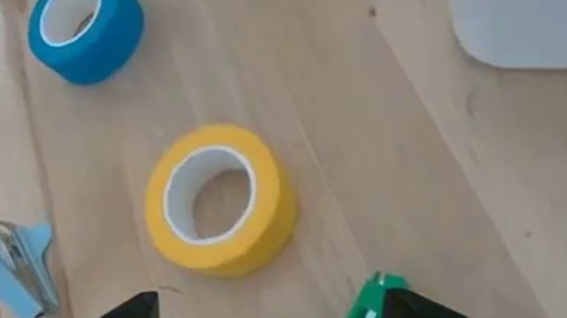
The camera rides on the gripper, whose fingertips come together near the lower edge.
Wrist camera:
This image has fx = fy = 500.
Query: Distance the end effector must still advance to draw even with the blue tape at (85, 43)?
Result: 0.179 m
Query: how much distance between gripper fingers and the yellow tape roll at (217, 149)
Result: 0.112 m
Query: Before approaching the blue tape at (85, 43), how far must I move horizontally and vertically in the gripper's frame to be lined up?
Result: left 0.083 m / up 0.053 m
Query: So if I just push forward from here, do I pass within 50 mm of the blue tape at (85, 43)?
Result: no
